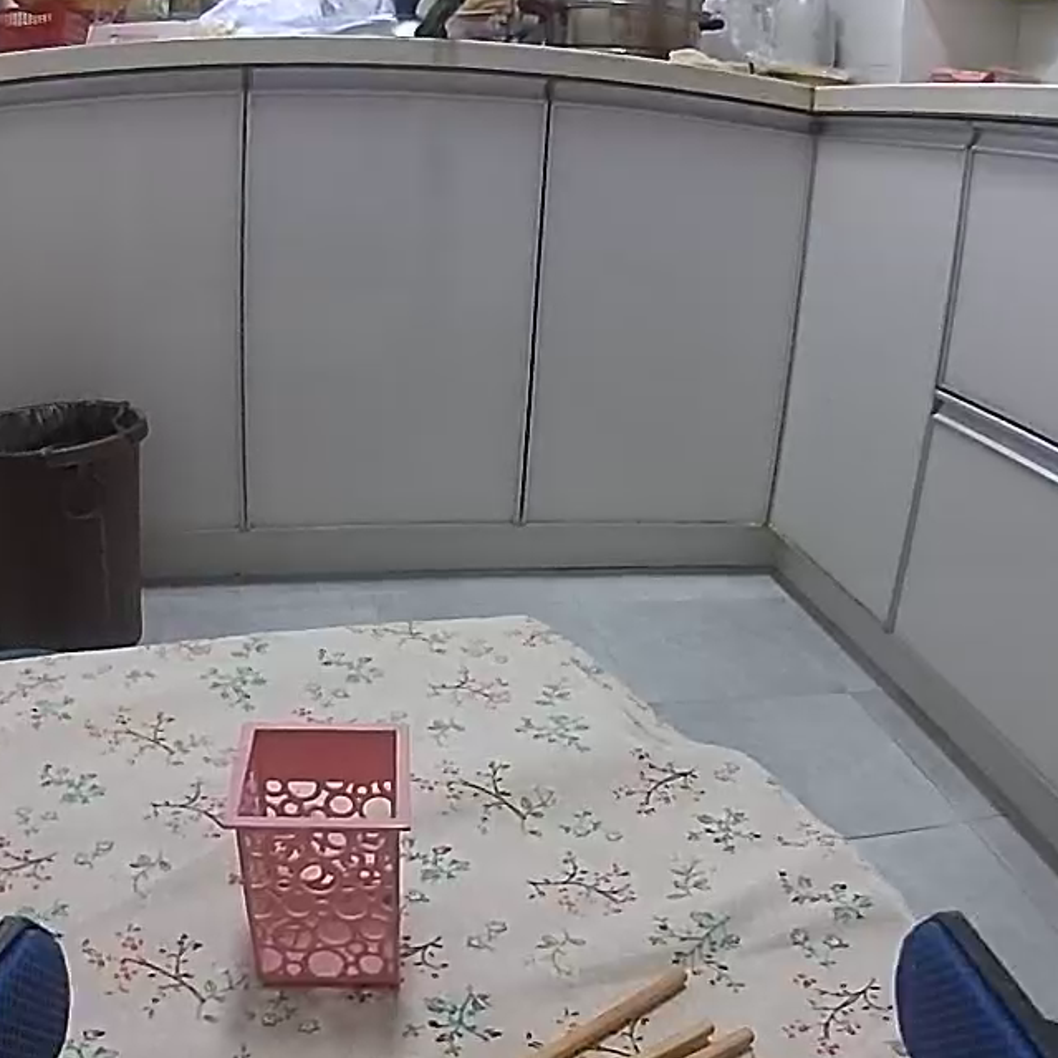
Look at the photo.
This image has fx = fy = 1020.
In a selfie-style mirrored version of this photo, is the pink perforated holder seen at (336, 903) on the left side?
no
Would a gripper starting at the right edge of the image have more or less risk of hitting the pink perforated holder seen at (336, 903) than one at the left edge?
less
